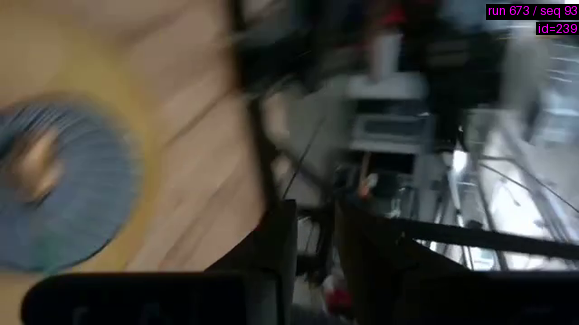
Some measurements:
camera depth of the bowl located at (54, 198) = 8.7 inches
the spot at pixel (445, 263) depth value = 2.5 inches
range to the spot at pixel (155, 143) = 13.3 inches
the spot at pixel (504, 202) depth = 141.5 inches
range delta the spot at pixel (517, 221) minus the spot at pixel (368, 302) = 135.2 inches
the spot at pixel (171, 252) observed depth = 15.8 inches
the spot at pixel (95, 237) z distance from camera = 8.8 inches
